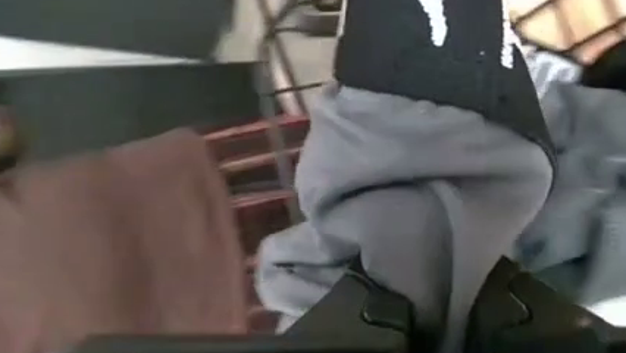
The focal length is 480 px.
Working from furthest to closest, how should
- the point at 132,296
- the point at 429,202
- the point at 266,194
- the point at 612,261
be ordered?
the point at 266,194, the point at 132,296, the point at 612,261, the point at 429,202

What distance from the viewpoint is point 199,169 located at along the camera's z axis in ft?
2.735

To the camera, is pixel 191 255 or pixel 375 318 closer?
pixel 375 318

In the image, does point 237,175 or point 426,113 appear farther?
point 237,175

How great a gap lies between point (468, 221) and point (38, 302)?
722 millimetres

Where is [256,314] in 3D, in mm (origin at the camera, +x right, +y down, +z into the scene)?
(-86, 216, 786)

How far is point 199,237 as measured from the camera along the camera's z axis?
2.563ft

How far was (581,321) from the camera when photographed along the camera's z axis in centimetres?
5.6

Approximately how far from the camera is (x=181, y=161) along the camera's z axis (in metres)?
0.832

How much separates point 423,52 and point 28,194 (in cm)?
75.5

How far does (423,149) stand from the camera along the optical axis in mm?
86

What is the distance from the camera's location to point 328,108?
0.308 feet

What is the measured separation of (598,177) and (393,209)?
0.076 meters

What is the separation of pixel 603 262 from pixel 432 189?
66 millimetres

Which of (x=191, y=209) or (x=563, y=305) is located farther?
(x=191, y=209)

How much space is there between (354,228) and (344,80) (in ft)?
0.095

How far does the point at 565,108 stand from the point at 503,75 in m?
0.065

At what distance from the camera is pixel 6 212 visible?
69.9cm

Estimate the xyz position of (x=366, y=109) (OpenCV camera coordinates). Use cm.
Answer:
(1.0, -1.3, 9.0)

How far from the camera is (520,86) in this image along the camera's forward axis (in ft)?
0.285

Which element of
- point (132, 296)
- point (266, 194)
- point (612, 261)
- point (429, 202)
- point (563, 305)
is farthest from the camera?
point (266, 194)

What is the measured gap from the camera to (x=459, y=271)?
0.073 m

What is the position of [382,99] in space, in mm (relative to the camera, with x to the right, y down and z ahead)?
(14, -15, 90)
